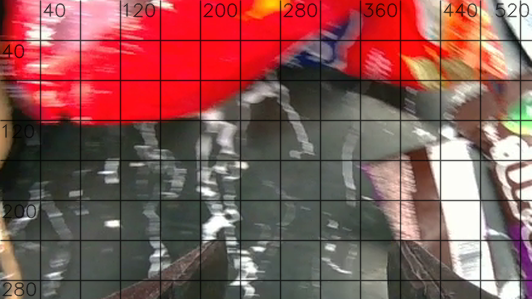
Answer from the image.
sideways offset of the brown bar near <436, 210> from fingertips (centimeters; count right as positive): +6
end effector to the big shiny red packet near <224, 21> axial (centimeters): 7
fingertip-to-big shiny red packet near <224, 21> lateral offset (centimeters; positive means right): -3
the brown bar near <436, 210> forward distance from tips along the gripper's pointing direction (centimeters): 6
